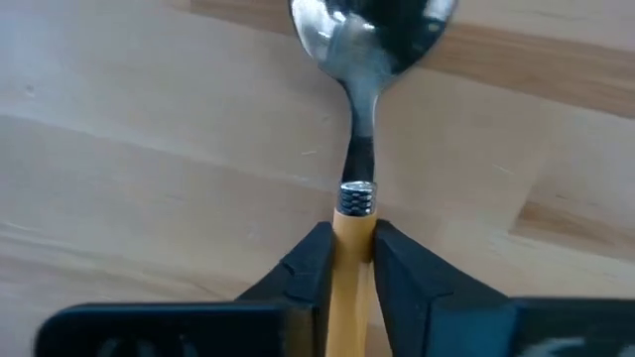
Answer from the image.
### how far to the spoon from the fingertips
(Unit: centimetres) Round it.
That's about 6 cm.

